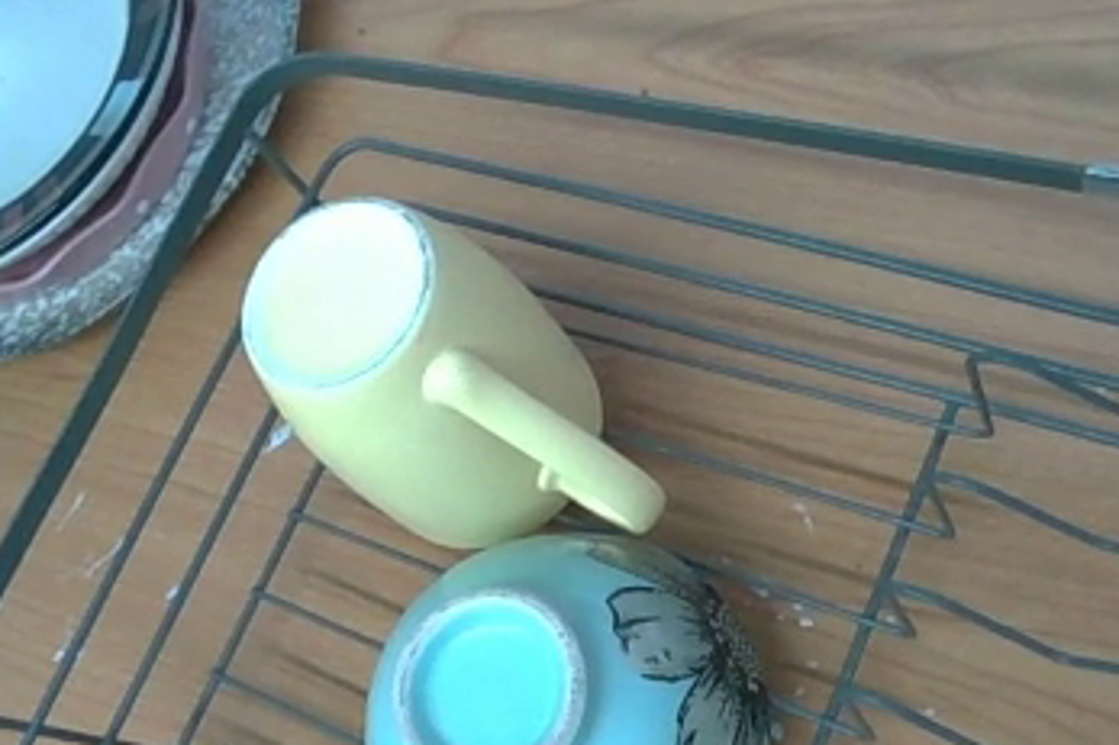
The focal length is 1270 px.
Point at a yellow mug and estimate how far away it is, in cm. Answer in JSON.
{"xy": [414, 362], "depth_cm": 31.9}
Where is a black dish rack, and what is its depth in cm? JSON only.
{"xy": [894, 475], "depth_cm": 38.3}
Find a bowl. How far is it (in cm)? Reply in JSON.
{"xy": [572, 724], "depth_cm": 30.8}
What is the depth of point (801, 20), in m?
0.452
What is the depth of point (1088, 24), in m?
0.408
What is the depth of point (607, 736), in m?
0.314
